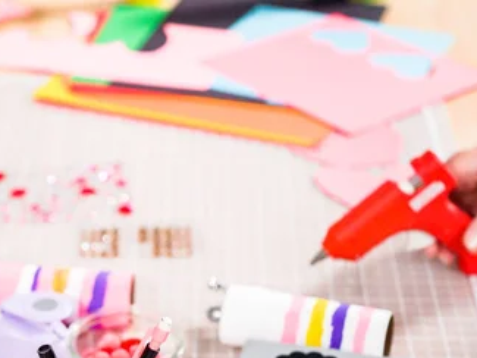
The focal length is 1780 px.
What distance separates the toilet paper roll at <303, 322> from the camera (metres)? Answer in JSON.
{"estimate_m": 1.18}
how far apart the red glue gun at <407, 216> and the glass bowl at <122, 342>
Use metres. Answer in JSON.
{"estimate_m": 0.24}
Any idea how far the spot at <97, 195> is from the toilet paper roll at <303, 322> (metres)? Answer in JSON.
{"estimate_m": 0.26}
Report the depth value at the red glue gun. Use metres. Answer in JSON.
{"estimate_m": 1.29}
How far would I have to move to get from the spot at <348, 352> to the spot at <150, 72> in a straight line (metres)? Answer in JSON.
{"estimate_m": 0.47}
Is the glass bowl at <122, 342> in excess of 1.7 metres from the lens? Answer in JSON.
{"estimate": false}
